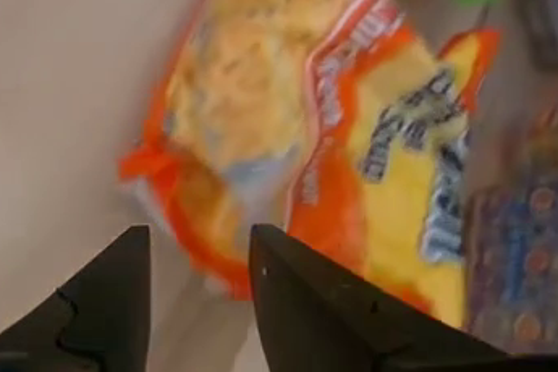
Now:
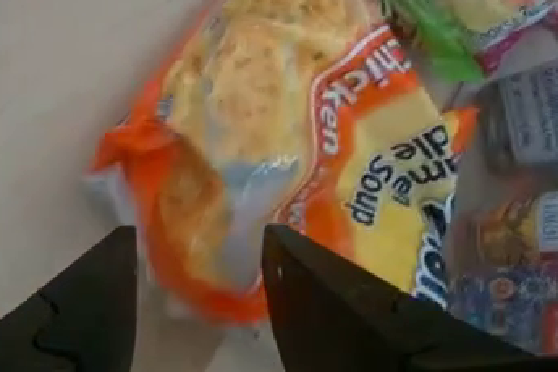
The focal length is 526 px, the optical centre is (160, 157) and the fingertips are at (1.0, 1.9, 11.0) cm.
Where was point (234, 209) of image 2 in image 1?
[243, 200]
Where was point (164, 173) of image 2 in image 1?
[177, 180]
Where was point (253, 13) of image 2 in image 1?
[235, 13]
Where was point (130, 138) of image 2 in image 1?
[143, 158]
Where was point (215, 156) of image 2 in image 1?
[216, 161]
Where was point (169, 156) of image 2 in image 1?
[177, 167]
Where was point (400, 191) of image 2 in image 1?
[414, 136]
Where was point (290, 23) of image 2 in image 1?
[271, 14]
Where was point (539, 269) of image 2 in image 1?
out of view
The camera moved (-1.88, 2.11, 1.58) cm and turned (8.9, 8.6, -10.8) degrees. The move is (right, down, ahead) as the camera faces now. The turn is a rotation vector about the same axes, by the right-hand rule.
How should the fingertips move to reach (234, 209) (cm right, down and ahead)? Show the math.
In image 1: (243, 200)
Lens distortion: small
Without the rotation = (243, 200) rotated by (-8.9, -8.6, 10.8) degrees = (147, 290)
Disparity in x = 147 - 234 = -87 px
Pixels from centre = 147 - 160 = -13 px
Depth = (focal length · move right - pixels from centre · move ahead) / disparity = (526 · (-1.88) - (-13) · 1.58) / (-87) = (-988.88 - (-20.54)) / (-87) = -968.34 / (-87) = 11.1 cm
Right of the camera = (x - centre x) · depth / focal length = (234 - 160) · 11.1 / 526 = 1.6 cm
Down from the camera = (y - centre y) · depth / focal length = (209 - 157) · 11.1 / 526 = 1.1 cm
From the fingertips = (right, down, depth) - fingertips = (1.6, 1.1, 11.1) - (1.0, 1.9, 11.0) = (0.6, -0.8, 0.1) cm
Between the fingers? yes
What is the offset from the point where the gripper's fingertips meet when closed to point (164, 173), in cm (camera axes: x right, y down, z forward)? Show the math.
In image 1: (177, 180)
Lens distortion: small
Without the rotation = (177, 180) rotated by (-8.9, -8.6, 10.8) degrees = (85, 259)
Disparity in y = 259 - 173 = 86 px
Pixels from centre = 259 - 157 = 102 px
Depth = (focal length · move down - pixels from centre · move ahead) / disparity = (526 · 2.11 - 102 · 1.58) / 86 = (1109.86 - 161.16) / 86 = 948.7 / 86 = 11.0 cm
Right of the camera = (x - centre x) · depth / focal length = (164 - 160) · 11.0 / 526 = 0.1 cm
Down from the camera = (y - centre y) · depth / focal length = (173 - 157) · 11.0 / 526 = 0.3 cm
From the fingertips = (right, down, depth) - fingertips = (0.1, 0.3, 11.0) - (1.0, 1.9, 11.0) = (-0.9, -1.6, 0.0) cm
Between the fingers? maybe
